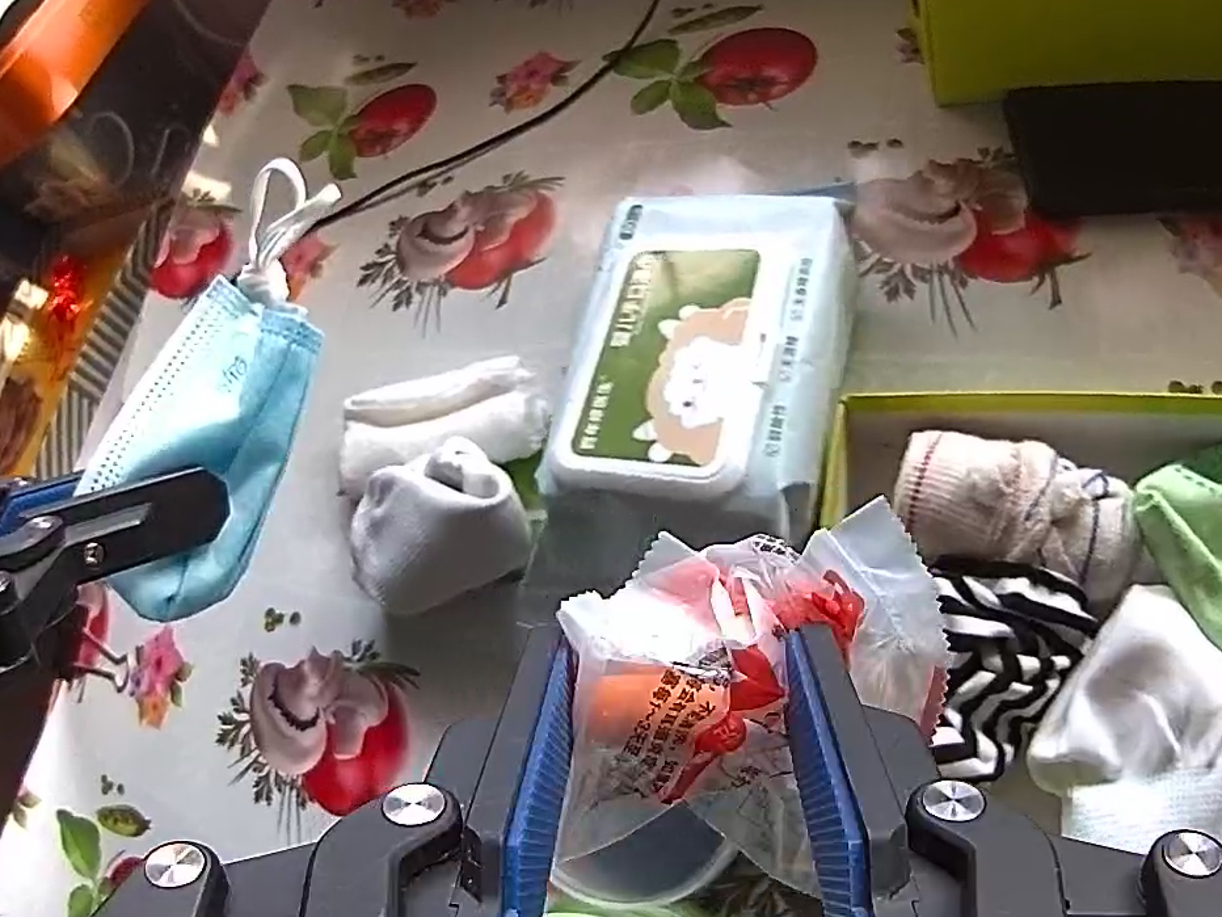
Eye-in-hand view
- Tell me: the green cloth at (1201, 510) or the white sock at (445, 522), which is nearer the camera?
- the green cloth
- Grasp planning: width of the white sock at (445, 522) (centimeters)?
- about 5.2 centimetres
